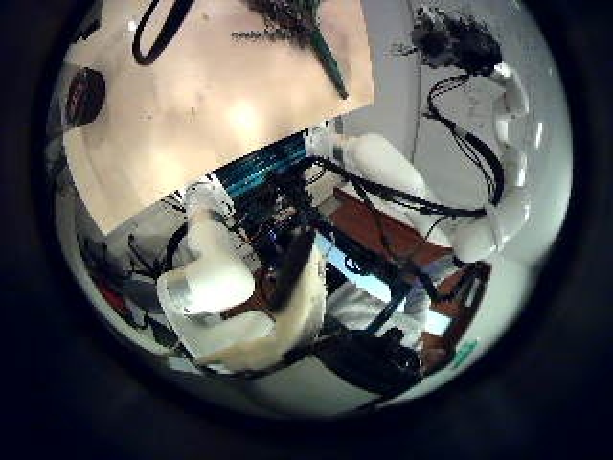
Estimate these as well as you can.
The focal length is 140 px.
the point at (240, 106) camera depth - 13 in.
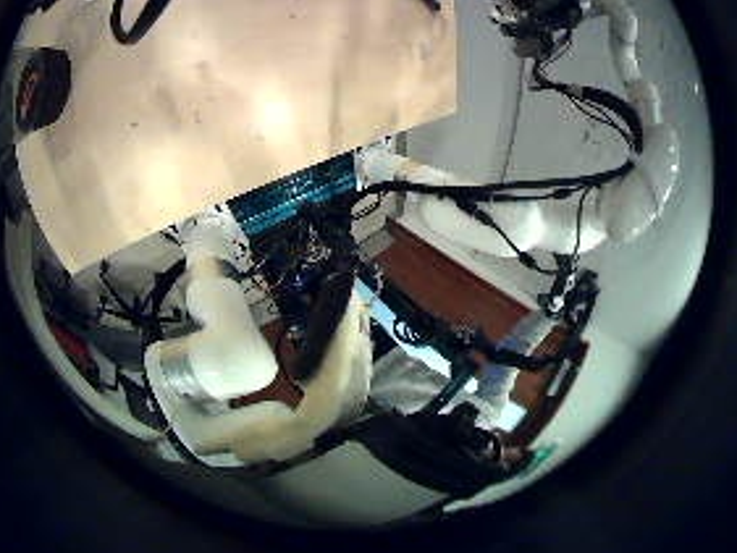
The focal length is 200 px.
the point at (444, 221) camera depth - 13 in.
